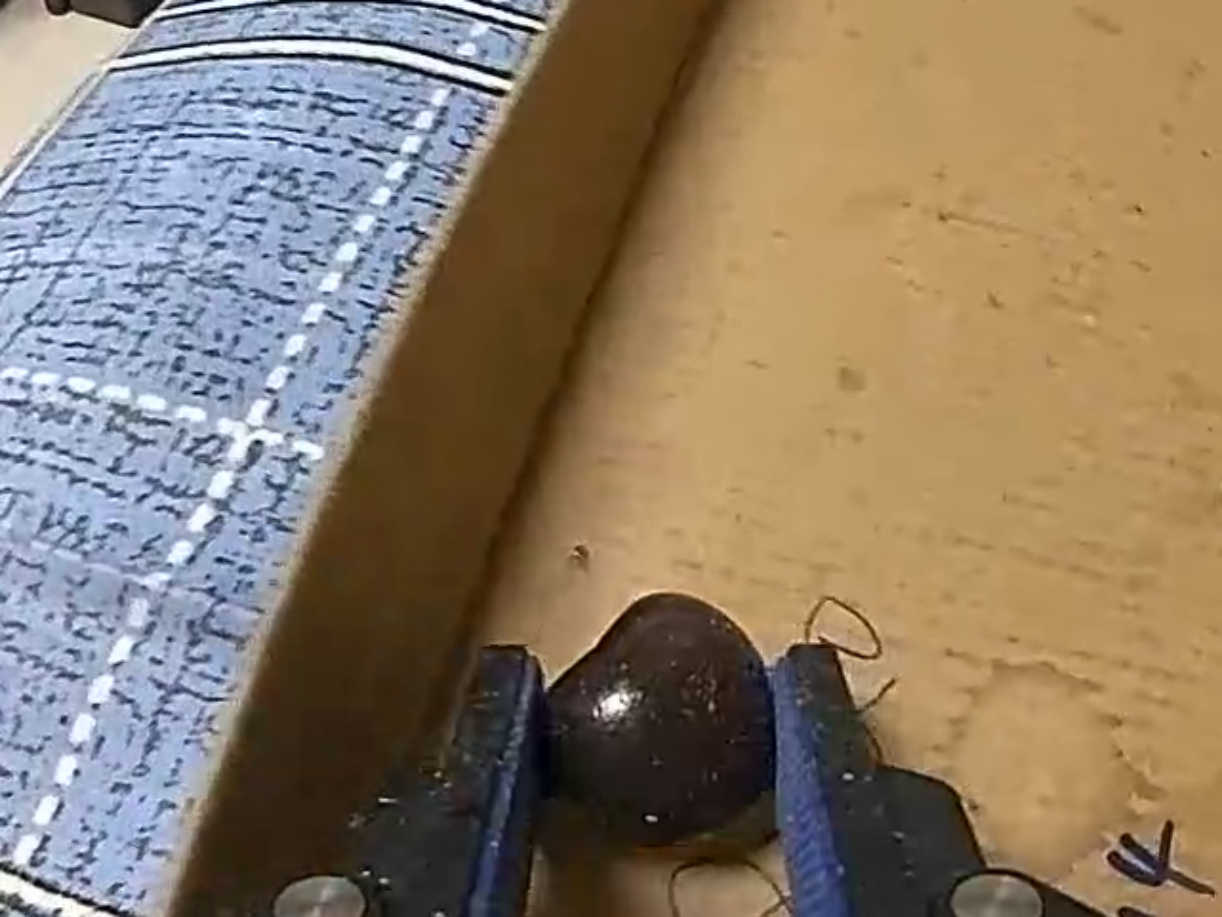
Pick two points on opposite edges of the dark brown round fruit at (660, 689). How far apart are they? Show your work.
True span ≈ 2.6 cm
Edges: (657, 593), (665, 843)
Span in the image = √((665 − 657)² + (843 − 593)²) = 250 px
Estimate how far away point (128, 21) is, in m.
1.29
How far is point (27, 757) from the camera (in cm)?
12.0
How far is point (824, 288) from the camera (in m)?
0.17
